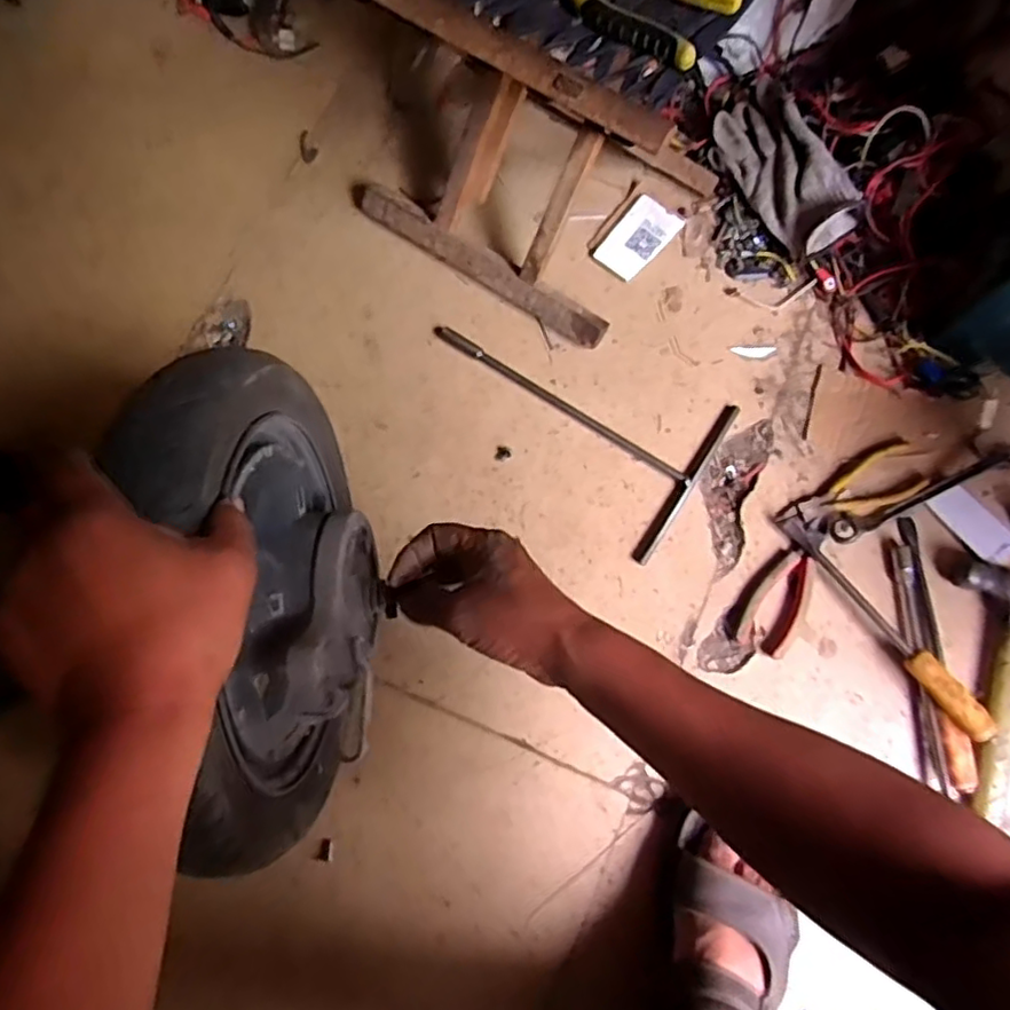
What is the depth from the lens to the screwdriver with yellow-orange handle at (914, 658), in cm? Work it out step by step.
Edge pixels: (780, 517), (992, 739)
True size parallel to the image plane ≈ 29.1 cm
Size in pixels = √((992 − 780)² + (739 − 517)²) = 307 px
Focal length ≈ 710 px
Depth = focal length × true size / size in pixels = 710 × 29.1 / 307 = 67.3 cm
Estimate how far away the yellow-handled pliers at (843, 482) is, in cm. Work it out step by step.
Edge pixels: (774, 514), (926, 452)
True size parallel to the image plane ≈ 16.7 cm
Size in pixels = √((926 − 774)² + (514 − 452)²) = 164 px
Depth = focal length × true size / size in pixels = 710 × 16.7 / 164 = 72.3 cm
